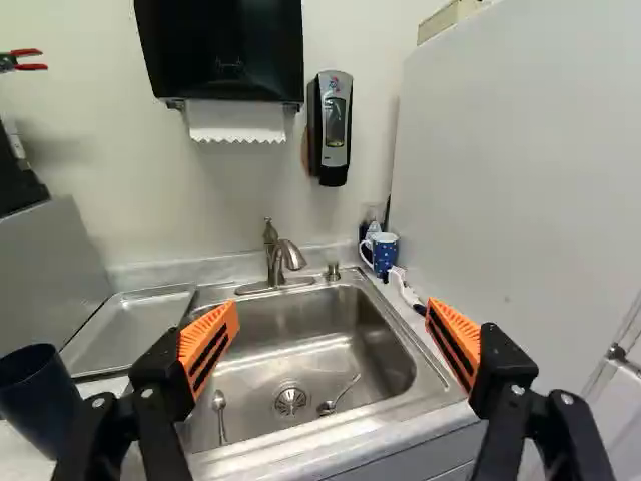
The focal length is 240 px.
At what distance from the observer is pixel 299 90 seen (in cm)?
50.7

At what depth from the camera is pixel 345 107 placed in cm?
64.4

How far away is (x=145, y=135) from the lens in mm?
633

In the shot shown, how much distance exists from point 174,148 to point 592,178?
34.56 inches

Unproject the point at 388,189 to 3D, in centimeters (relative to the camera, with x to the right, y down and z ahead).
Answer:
(21.4, -22.4, 87.7)

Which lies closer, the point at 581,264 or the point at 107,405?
the point at 107,405

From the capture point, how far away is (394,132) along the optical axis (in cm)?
79.5

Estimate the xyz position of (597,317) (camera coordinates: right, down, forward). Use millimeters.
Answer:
(367, 90, 317)

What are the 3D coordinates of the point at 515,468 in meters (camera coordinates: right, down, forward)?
(0.062, 0.073, 0.077)

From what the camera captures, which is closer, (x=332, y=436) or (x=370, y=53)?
(x=332, y=436)

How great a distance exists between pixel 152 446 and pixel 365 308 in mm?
699

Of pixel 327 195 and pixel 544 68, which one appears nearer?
pixel 544 68

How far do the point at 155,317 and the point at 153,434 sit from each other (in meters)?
0.705

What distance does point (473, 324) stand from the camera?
144 mm

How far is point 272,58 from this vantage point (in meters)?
0.465

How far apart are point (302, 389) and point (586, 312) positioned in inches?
25.66

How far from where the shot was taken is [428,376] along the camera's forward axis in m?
0.483

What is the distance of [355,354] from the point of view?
77.9cm

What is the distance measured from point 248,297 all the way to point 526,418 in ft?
2.395

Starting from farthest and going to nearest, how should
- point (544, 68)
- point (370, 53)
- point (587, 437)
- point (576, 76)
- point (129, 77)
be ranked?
point (370, 53), point (129, 77), point (544, 68), point (576, 76), point (587, 437)

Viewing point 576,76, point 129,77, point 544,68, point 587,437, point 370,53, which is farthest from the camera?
point 370,53

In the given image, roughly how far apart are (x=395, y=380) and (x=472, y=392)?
53.3 cm

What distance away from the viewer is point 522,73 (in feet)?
1.239
